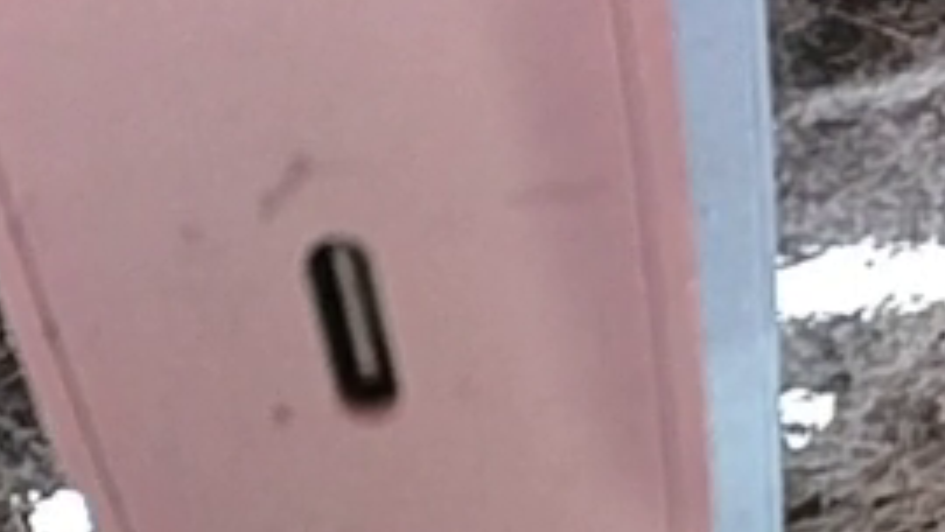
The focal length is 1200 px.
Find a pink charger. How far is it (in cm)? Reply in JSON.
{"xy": [302, 54], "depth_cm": 4.0}
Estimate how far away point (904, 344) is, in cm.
13.0
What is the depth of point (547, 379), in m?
0.048
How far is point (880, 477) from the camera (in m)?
0.139
